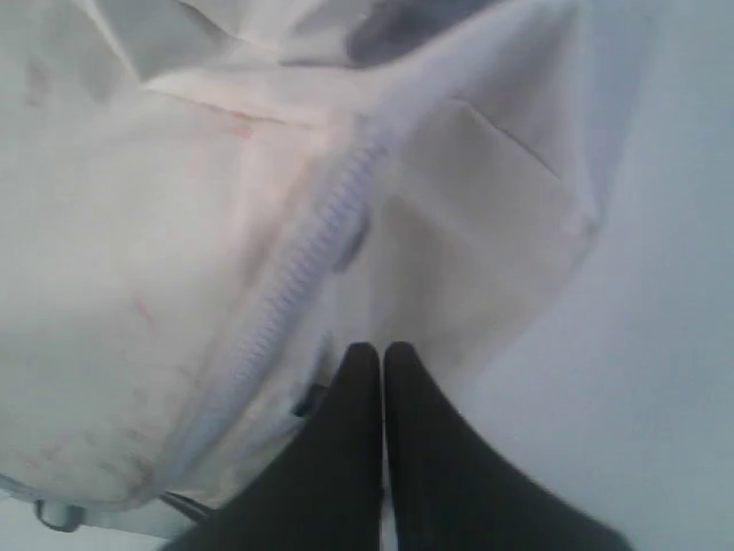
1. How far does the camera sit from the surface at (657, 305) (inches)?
That's 10.9 inches.
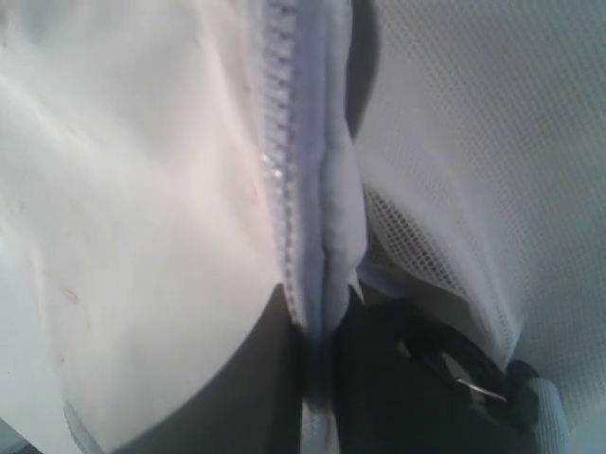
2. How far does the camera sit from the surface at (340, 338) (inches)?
That's 3.5 inches.
